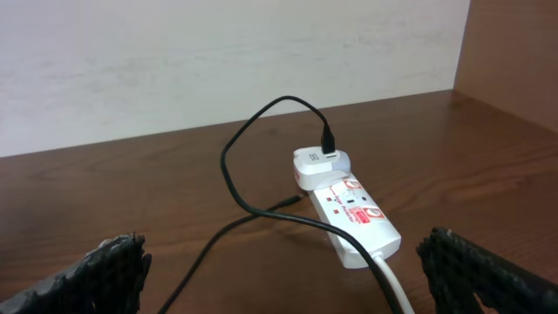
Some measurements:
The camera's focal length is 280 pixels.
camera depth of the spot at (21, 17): 45 centimeters
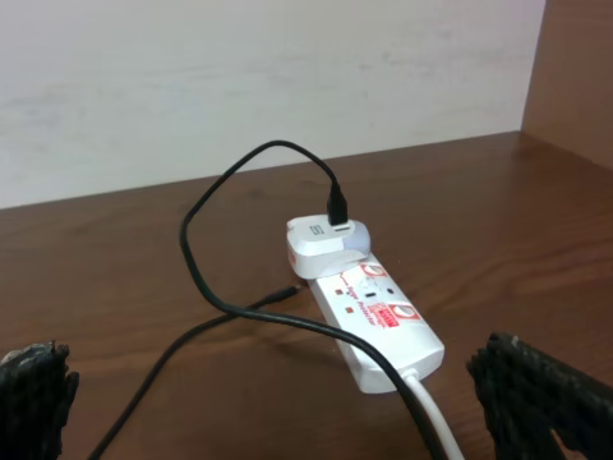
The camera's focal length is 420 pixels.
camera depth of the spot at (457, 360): 30 centimeters
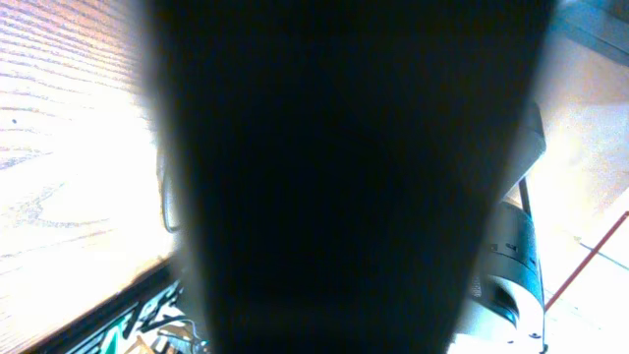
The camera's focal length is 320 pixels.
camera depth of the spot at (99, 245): 28 centimeters
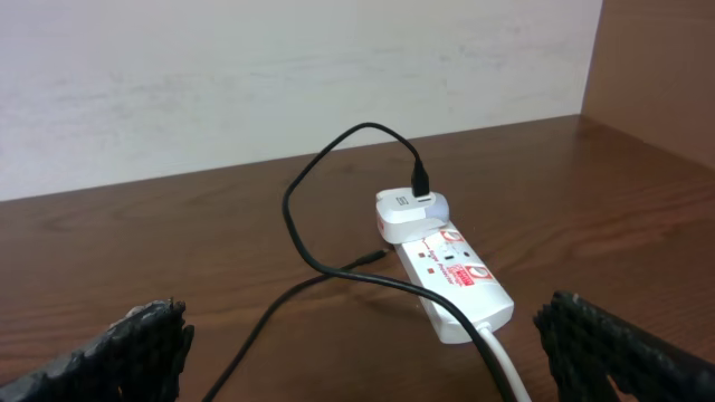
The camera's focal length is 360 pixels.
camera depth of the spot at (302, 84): 55 centimeters
